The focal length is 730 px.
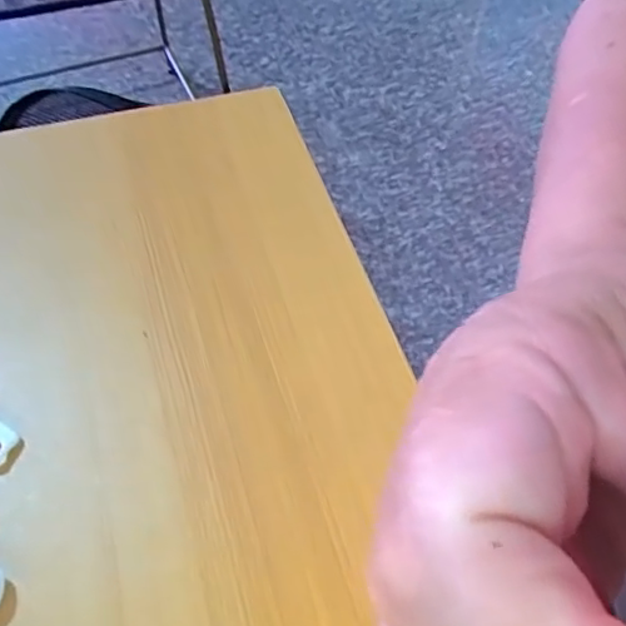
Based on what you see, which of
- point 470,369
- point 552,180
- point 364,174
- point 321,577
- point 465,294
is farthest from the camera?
point 364,174

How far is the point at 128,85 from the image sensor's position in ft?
4.078

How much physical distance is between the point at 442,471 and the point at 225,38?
1.354 meters

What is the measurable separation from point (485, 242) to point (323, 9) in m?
0.660

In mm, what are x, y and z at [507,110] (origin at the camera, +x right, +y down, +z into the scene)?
(311, -323, 1164)

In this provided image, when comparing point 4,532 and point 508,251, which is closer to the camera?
point 4,532

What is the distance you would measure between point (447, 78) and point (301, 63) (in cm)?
25.3

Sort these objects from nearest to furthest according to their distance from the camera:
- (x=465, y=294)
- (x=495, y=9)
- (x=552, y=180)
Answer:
(x=552, y=180), (x=465, y=294), (x=495, y=9)

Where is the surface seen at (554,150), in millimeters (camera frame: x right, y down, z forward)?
(77, -52, 232)

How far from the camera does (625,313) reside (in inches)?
4.64

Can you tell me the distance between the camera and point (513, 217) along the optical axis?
101.0cm

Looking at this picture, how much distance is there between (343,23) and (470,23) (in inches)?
9.12

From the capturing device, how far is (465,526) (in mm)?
82

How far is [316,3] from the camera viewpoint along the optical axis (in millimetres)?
1406

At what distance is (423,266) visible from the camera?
960mm

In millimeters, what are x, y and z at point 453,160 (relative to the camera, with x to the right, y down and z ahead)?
(210, -227, 1090)

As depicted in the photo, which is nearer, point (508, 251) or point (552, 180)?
point (552, 180)

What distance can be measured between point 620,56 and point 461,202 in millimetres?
802

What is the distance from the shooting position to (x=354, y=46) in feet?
4.277

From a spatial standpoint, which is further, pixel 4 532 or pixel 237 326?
pixel 237 326

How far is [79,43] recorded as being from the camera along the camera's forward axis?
52.68 inches

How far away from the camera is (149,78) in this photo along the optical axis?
1.244 meters

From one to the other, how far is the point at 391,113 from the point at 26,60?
0.649 m
